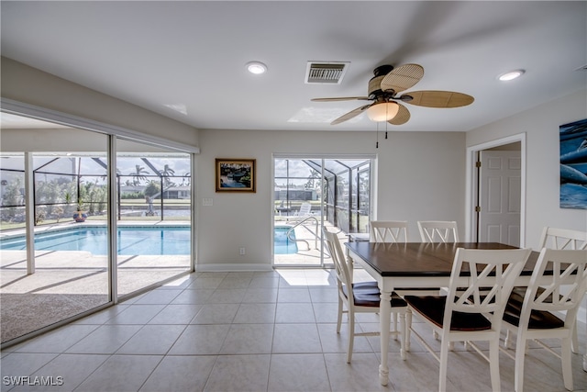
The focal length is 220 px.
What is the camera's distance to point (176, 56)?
1.76 metres

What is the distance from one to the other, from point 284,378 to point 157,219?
3772 millimetres

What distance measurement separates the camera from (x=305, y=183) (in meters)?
4.05

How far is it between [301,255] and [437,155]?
9.85 feet

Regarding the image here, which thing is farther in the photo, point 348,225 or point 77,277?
point 348,225

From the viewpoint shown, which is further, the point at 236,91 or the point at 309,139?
the point at 309,139

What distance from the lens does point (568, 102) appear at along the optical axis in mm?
2350

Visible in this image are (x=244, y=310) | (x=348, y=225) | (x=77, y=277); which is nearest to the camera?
(x=244, y=310)

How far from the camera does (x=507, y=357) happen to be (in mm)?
1815

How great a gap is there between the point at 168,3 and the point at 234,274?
11.0 feet

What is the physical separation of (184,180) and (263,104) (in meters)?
2.06

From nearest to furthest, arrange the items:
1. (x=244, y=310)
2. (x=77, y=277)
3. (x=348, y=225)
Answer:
(x=244, y=310) → (x=77, y=277) → (x=348, y=225)

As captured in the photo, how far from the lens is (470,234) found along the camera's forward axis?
12.1 ft

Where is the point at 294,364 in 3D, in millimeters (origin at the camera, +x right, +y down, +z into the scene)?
(11, 1322, 1738)

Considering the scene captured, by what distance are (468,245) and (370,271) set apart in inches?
52.4

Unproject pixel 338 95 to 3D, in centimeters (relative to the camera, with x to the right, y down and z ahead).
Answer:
(49, -109, 240)

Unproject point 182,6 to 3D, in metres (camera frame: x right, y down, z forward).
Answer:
(-0.65, -1.10, 1.28)

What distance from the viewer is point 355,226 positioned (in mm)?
4223

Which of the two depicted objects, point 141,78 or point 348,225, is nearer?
point 141,78

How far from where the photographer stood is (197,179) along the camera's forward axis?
3.73m

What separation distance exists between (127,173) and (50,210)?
927 mm

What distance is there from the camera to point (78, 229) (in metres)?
3.02

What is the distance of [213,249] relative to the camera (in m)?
3.77
